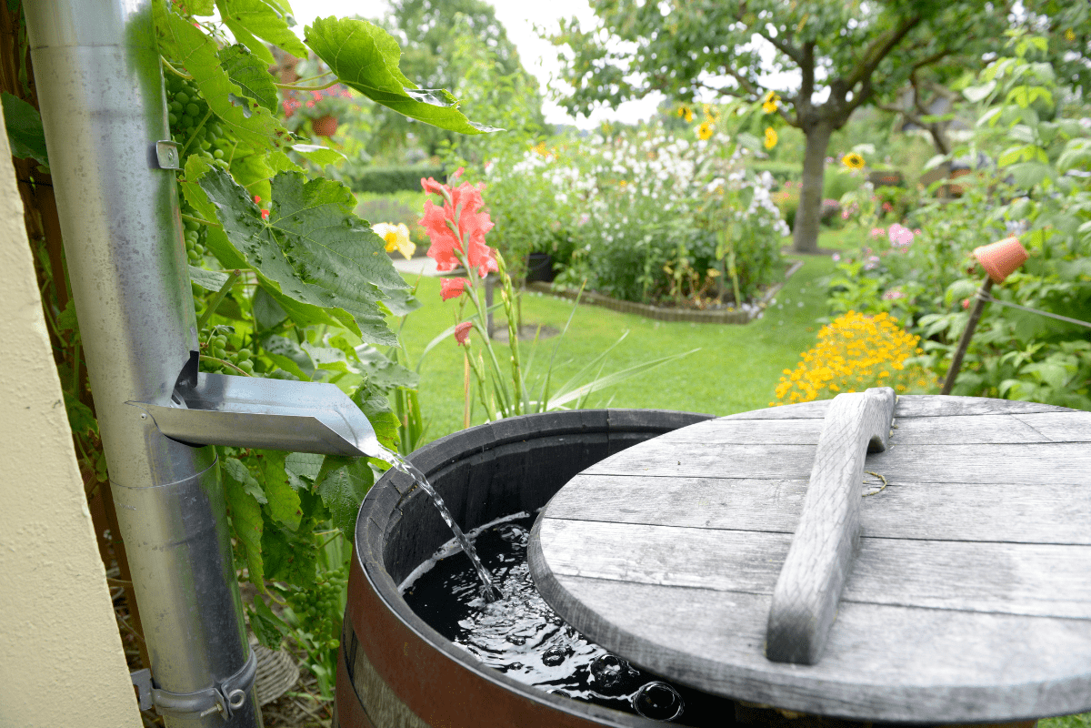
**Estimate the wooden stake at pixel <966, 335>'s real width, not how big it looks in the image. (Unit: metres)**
0.03 metres

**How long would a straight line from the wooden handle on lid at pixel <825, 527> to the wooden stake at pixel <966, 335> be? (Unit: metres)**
1.54 metres

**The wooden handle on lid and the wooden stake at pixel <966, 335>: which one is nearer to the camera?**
the wooden handle on lid

